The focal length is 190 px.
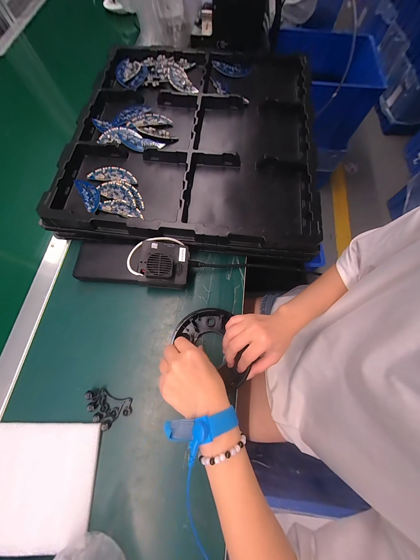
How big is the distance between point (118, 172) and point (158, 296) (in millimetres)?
261

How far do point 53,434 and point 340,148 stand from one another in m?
1.623

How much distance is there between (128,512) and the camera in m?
0.261

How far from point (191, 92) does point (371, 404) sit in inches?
26.96

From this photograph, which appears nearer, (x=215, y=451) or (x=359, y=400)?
(x=215, y=451)

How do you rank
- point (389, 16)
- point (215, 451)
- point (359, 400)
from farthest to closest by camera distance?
1. point (389, 16)
2. point (359, 400)
3. point (215, 451)

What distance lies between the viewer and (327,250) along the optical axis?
1.306m

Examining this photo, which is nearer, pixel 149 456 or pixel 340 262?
pixel 149 456

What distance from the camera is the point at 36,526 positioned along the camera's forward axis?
0.808 feet

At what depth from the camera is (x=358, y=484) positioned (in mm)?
228

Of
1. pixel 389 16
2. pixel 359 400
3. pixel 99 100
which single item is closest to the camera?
pixel 359 400

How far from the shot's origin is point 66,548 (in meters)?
0.230

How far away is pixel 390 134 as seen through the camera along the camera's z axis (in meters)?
1.539

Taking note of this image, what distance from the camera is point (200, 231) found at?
33.1 centimetres

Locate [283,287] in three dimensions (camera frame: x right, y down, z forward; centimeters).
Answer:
(30.7, 3.1, 81.4)

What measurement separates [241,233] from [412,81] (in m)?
1.930

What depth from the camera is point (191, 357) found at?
0.237 m

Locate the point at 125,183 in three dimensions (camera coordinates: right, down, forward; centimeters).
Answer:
(-16.4, -18.7, 37.5)

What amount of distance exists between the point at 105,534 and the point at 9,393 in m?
0.240

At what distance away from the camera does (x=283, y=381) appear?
42.0 centimetres

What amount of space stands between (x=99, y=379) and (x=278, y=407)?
1.169 feet

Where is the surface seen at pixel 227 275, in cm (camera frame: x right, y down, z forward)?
(3.3, -0.9, 36.3)

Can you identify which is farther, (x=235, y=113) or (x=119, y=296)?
(x=235, y=113)
